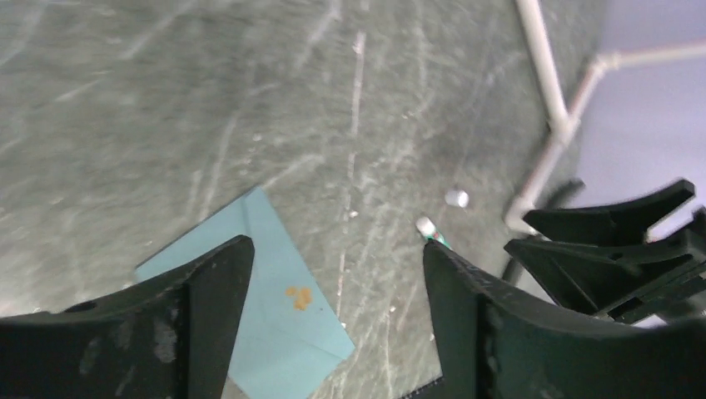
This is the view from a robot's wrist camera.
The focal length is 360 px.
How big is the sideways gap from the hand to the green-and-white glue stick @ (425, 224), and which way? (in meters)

right: 0.093

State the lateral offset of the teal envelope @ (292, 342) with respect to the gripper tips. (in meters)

left: 0.052

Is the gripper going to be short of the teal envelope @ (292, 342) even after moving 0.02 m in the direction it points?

yes

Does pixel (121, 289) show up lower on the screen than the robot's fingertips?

yes

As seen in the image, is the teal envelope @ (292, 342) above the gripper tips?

no

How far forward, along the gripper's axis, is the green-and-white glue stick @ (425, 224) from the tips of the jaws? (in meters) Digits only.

0.176

